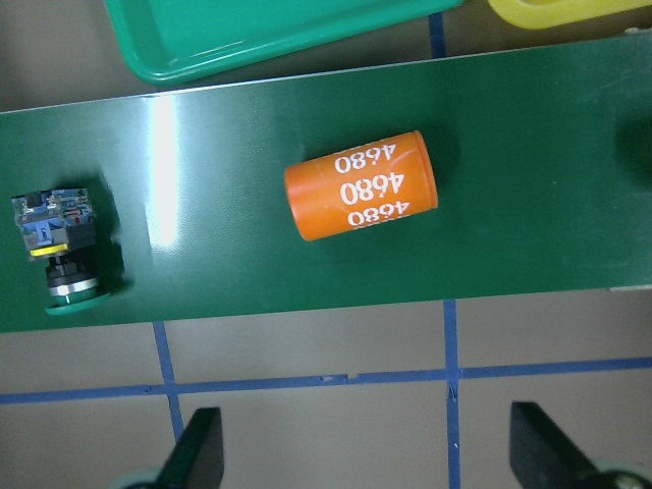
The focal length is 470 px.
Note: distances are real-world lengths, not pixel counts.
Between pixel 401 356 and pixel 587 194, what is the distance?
19.2cm

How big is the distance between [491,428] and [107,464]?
14.06 inches

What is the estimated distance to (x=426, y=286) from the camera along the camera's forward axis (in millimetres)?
308

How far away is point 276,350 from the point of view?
1.336 feet

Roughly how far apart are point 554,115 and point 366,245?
13.6cm

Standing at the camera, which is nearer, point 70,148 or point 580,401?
point 70,148

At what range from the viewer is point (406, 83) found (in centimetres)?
28.2

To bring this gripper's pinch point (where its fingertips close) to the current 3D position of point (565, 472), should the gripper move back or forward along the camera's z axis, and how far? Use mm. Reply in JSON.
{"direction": "back", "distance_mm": 50}

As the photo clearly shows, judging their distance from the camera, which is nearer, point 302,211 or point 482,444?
point 302,211

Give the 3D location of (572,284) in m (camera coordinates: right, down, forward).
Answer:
(0.155, 0.026, 0.302)

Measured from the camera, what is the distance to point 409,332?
39.4 centimetres

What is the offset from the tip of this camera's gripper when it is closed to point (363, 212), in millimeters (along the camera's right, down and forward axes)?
(7, -75, 99)

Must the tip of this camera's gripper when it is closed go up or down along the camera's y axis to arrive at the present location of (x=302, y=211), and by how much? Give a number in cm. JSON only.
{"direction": "up", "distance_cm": 7.6}

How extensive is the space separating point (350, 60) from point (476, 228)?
15.3 cm

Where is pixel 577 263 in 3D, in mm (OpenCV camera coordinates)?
(157, 12, 299)

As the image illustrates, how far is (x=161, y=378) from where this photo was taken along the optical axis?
422mm

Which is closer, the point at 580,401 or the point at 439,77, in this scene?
the point at 439,77

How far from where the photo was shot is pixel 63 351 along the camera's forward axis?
42.2 cm

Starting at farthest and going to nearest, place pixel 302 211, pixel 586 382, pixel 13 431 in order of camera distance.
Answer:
pixel 13 431
pixel 586 382
pixel 302 211

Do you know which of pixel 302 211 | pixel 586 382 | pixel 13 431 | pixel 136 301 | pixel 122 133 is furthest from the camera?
pixel 13 431

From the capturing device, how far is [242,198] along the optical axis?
0.30 m

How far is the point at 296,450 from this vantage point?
430mm

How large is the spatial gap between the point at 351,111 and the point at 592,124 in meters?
0.14

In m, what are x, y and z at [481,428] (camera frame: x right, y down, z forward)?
(0.133, 0.160, 0.411)

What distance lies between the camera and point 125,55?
0.33m

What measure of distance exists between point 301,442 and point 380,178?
0.28m

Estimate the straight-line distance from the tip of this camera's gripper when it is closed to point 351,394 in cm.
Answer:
26.2
